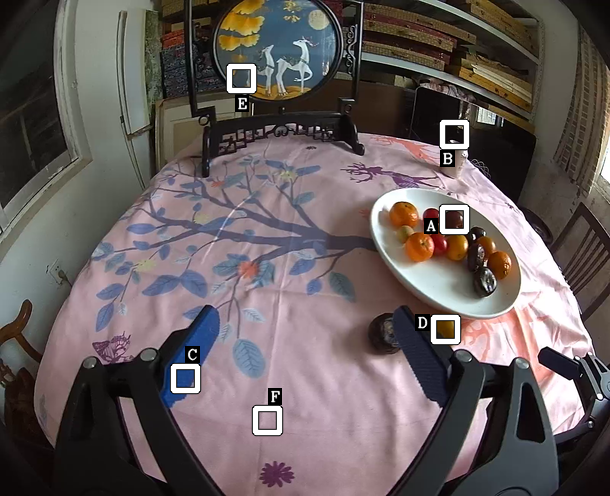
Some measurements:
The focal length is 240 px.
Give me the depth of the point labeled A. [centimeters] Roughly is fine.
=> 31
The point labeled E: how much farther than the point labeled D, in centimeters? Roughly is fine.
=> 20
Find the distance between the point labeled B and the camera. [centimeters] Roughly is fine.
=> 101
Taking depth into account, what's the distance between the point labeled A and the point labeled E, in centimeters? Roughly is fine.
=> 49
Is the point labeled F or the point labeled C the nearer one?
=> point labeled C
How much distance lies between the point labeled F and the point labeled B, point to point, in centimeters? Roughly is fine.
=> 142
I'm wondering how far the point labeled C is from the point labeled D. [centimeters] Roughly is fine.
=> 22
